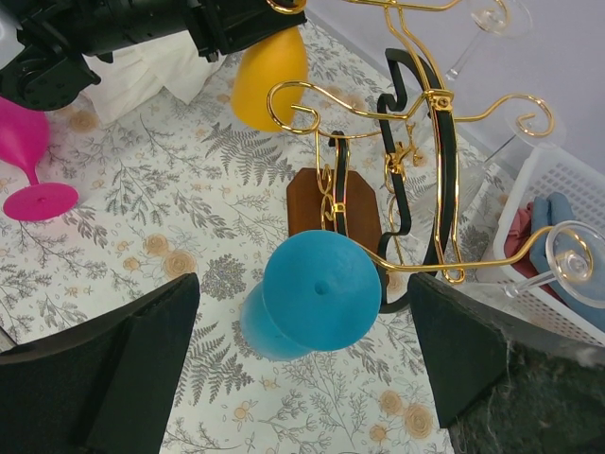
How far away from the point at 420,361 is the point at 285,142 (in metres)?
0.378

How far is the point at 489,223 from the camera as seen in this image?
612 millimetres

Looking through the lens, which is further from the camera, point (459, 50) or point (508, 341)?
point (459, 50)

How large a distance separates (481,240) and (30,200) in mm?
626

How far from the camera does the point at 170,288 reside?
0.397 feet

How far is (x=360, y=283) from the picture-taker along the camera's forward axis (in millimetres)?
233

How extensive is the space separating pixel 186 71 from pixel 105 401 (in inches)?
23.52

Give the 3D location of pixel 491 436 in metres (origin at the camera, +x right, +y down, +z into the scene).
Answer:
(0.043, 0.047, 0.084)

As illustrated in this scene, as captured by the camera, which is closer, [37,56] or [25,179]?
[37,56]

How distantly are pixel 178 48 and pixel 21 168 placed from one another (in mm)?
292

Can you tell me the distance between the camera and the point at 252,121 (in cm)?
41.3

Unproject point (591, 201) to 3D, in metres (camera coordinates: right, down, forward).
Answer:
(0.458, -0.047, 0.587)

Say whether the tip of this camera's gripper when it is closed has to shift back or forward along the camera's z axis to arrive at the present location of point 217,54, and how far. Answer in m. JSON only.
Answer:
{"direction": "forward", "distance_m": 0.189}

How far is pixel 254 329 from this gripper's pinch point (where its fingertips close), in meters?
0.188

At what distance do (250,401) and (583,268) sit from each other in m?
0.357

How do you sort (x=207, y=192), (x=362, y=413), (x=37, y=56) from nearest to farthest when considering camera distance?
(x=37, y=56) → (x=362, y=413) → (x=207, y=192)

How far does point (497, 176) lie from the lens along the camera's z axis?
2.177 feet

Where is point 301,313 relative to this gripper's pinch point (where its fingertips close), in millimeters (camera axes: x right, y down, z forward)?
(-2, 30, 68)

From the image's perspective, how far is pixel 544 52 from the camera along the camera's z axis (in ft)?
1.783

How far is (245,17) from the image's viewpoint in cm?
33.1

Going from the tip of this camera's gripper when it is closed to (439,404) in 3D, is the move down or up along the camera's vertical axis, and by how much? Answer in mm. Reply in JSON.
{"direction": "down", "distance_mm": 36}

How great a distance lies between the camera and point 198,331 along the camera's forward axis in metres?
0.445

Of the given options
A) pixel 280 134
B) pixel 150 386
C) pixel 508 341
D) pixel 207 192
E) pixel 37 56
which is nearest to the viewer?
pixel 508 341

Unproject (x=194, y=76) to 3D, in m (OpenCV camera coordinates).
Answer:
(-0.177, -0.246, 0.583)

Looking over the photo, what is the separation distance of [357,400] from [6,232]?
1.558 ft

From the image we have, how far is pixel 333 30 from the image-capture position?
0.730m

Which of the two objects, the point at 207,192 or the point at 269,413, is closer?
the point at 269,413
